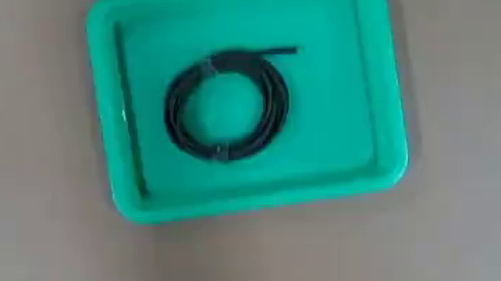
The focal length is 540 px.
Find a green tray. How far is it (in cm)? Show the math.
Position in the image: (340, 146)
Edges: (98, 109), (394, 66)
Size in pixels = √((394 - 98)² + (109 - 66)²) = 299 px
Physical size ≈ 33.7 cm
Depth = focal length · physical size / size in pixels = 540 · 33.7 / 299 = 60.9 cm
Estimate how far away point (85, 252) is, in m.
0.655
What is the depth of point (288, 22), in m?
0.622
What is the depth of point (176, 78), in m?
0.625
